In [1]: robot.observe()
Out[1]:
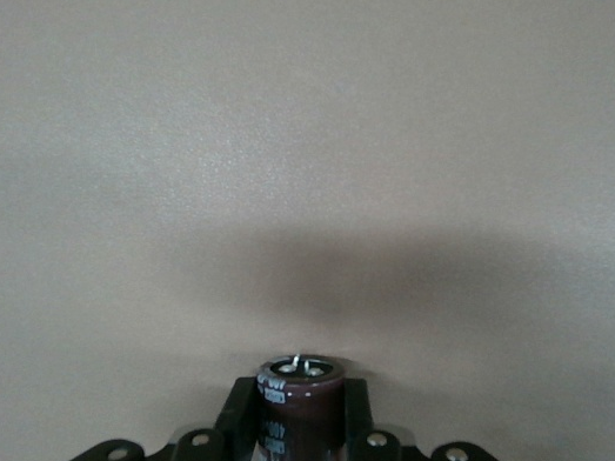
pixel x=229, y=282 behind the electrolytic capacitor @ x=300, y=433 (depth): 3cm.
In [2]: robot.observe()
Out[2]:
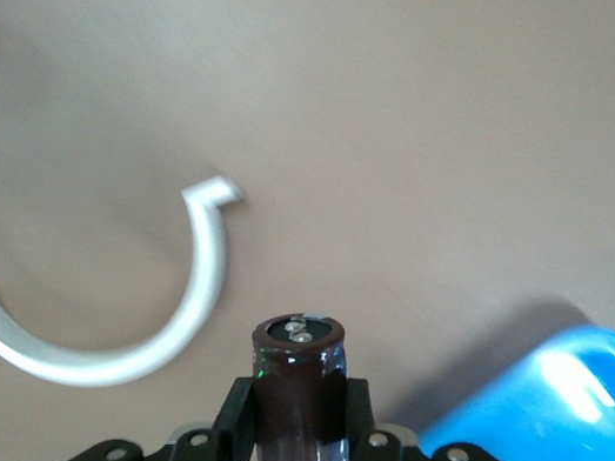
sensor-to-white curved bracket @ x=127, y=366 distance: 28cm.
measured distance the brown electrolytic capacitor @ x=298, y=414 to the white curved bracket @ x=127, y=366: 18cm.
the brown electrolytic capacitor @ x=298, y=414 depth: 14cm.
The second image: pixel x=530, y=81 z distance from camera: 27cm.
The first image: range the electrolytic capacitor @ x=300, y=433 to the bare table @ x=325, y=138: 10cm.
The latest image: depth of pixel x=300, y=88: 28cm.
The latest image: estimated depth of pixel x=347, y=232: 29cm.
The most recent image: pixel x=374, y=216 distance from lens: 28cm.
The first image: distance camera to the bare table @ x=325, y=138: 17cm.
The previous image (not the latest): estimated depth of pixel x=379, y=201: 17cm.
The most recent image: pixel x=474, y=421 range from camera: 27cm.
